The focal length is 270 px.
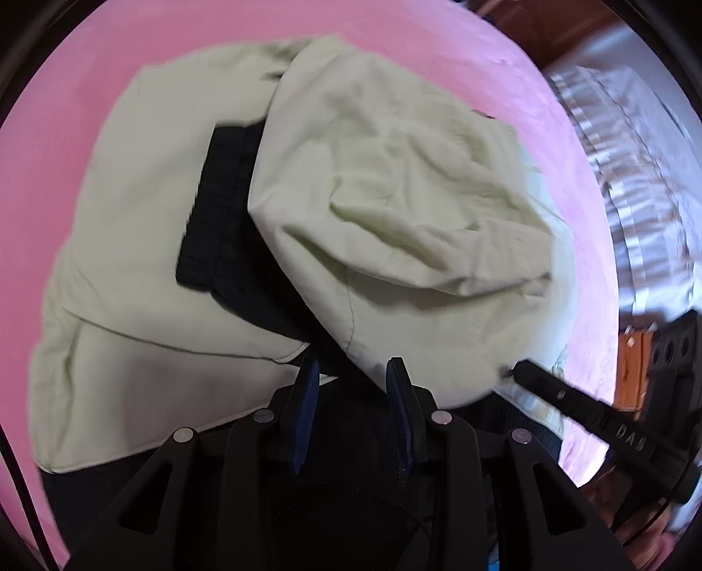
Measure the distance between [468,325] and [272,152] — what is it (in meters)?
0.156

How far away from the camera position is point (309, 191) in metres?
0.136

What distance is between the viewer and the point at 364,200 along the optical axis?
0.149 m

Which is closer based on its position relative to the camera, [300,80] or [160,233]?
[160,233]

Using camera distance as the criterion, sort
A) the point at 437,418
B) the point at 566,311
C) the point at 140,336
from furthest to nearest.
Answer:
the point at 566,311 → the point at 140,336 → the point at 437,418

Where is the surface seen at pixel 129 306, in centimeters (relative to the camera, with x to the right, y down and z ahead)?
(-10.7, 0.5, 9.9)

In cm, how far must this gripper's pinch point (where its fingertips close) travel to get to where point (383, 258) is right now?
5.6

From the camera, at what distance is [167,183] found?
115 millimetres

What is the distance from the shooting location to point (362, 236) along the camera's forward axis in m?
0.134

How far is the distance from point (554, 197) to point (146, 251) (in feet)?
1.442

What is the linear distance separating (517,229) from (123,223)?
0.807 ft

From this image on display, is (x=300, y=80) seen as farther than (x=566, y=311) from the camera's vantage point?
No

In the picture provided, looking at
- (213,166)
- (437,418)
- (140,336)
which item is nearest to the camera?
(437,418)

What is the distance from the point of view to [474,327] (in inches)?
6.45

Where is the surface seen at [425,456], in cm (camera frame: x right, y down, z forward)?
(2.1, 4.5, 6.4)

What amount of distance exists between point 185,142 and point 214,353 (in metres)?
0.126

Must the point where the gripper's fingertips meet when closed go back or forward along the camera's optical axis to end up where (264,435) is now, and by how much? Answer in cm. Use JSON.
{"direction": "back", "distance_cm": 6.2}

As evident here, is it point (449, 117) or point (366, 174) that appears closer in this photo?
point (366, 174)

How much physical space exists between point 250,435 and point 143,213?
0.124 m

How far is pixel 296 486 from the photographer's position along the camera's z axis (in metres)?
0.113

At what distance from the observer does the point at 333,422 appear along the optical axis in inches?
5.02

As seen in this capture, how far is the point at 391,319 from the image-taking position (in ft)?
0.475

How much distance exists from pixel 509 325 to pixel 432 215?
9.9 cm

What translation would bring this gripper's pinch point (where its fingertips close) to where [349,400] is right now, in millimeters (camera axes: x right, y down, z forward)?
(0, 19, 2)

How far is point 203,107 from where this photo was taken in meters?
0.128

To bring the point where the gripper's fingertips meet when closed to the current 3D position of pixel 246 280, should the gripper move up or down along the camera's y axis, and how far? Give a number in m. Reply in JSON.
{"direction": "up", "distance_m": 0.043}

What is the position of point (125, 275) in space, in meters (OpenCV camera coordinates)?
(-0.112, -0.011, 0.100)
